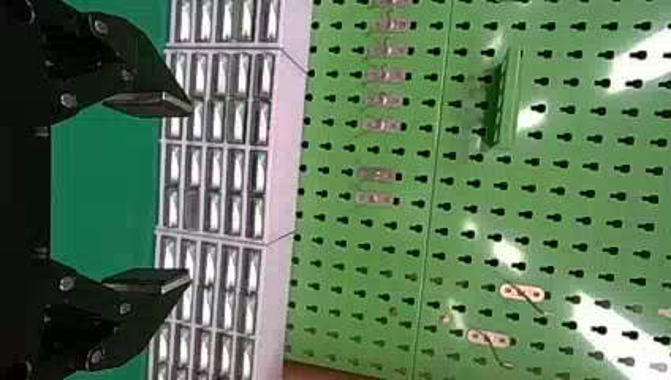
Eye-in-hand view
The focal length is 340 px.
**Question:** What's the distance to pixel (507, 325) from the camera position?
**Answer:** around 0.658 meters

**Question:** What's the distance to pixel (371, 312) from the camera position?
**Answer:** around 0.713 meters

**Question:** Could you tell me how far apart pixel (507, 325) and pixel (499, 355) really are?
**Answer:** around 0.063 meters

**Question:** What is the direct line distance between pixel (374, 217) and pixel (350, 238)?
**Answer:** around 0.066 meters

**Question:** Guess how far pixel (374, 217) is from the lens.
**Answer:** around 0.703 meters

